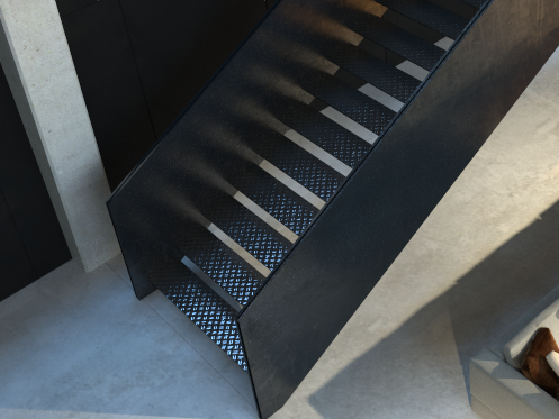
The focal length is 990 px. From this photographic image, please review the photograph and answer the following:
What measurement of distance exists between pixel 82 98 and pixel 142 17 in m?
0.91

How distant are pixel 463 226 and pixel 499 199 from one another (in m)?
0.48

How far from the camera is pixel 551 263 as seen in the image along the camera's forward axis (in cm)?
828

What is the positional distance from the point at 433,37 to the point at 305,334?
475cm

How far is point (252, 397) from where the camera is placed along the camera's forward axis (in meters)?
7.78

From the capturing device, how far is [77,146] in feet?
27.0

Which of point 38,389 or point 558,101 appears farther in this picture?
point 558,101

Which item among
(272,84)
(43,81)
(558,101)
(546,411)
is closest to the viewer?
(546,411)

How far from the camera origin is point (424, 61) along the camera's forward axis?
27.1ft

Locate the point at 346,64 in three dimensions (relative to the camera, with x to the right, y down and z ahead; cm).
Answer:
(59, -128, 864)

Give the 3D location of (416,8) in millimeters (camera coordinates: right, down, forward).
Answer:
(1211, -1784, 8585)

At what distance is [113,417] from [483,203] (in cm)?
363

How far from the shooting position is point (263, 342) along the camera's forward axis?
7140mm

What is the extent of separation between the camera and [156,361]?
8.19 meters

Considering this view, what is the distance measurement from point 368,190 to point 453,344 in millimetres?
1586

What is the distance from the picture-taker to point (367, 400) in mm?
7582

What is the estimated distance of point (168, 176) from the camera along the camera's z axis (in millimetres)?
8220

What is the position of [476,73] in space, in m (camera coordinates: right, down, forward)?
(1.47, -1.01, 7.25)

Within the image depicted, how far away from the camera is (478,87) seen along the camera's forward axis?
24.1 feet

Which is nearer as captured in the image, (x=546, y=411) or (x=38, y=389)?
(x=546, y=411)

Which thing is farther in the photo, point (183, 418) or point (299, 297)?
point (183, 418)

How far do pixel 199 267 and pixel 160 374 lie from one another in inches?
35.9

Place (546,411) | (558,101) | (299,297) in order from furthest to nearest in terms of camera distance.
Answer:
(558,101) > (299,297) > (546,411)
